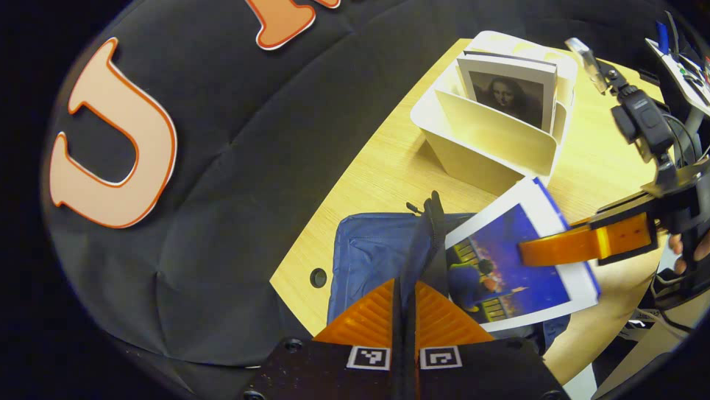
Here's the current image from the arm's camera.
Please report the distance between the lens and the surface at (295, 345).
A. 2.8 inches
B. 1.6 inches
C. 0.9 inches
A.
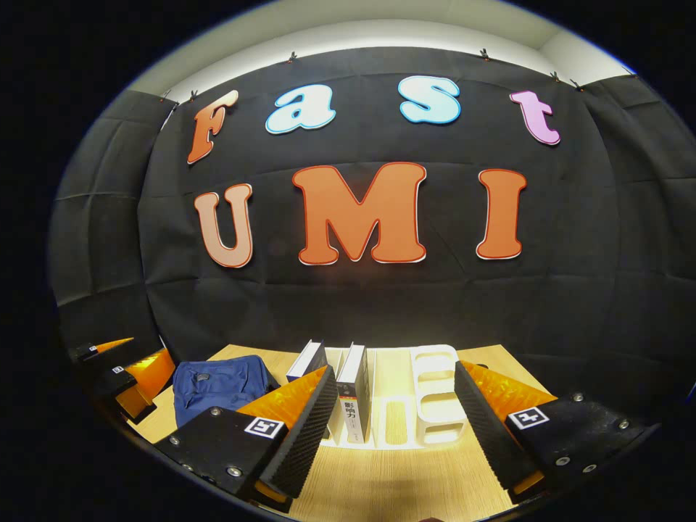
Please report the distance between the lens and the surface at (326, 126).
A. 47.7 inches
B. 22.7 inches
B.
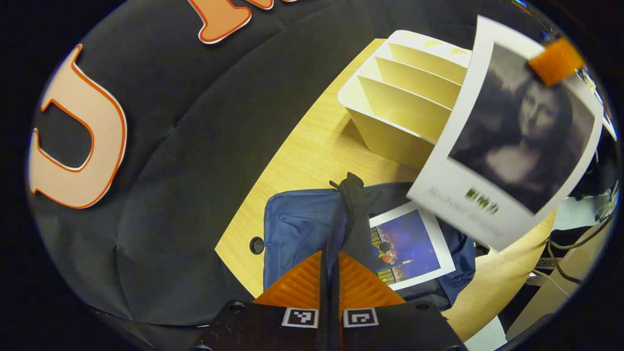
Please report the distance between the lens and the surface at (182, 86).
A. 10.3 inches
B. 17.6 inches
A.
